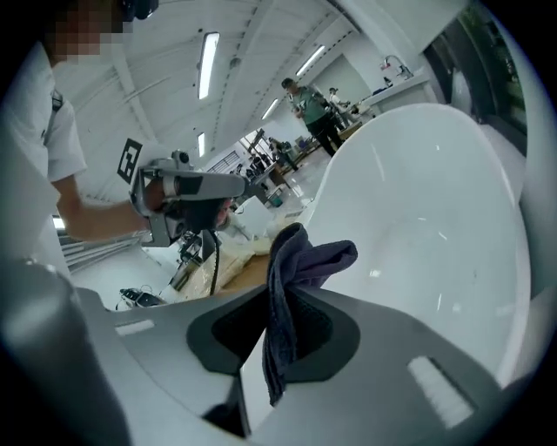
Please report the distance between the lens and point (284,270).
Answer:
4.0 inches
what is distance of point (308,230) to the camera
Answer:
20.2 inches
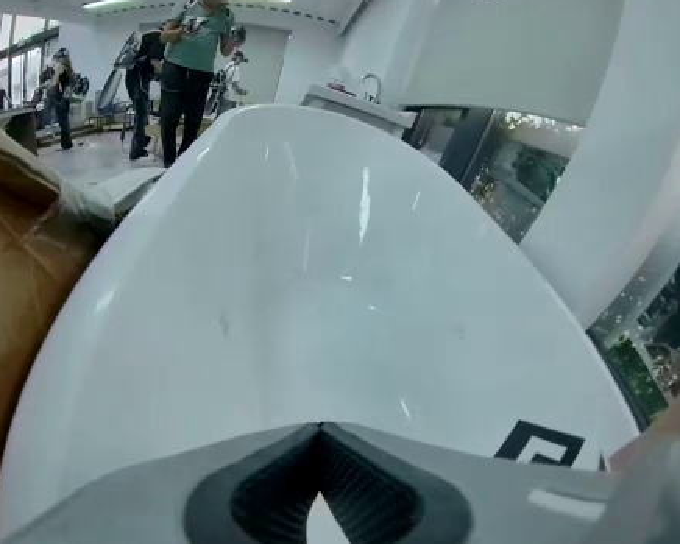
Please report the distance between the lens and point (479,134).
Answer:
42.7 inches
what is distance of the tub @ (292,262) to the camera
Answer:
32.3 inches
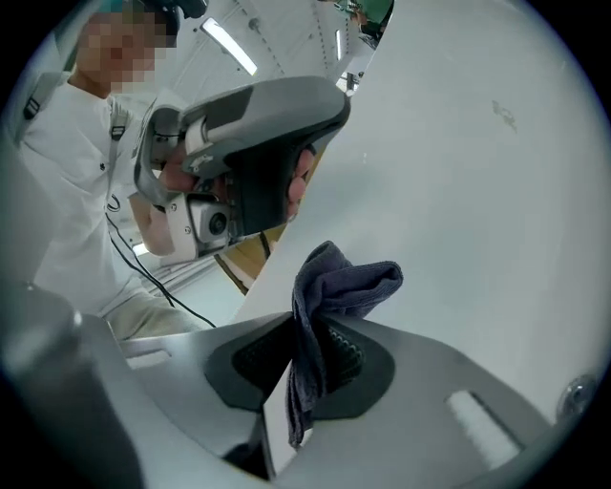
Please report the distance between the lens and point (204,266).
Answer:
129.2 inches
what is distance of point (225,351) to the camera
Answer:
1.6 inches
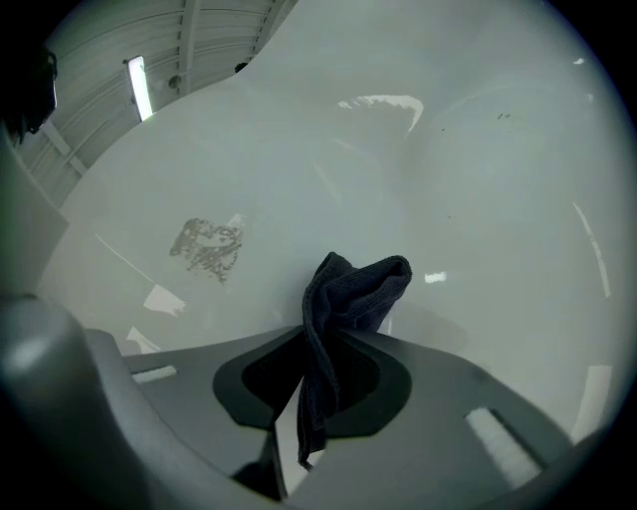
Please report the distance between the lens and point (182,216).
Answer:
4.5 inches
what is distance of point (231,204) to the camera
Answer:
5.3 inches
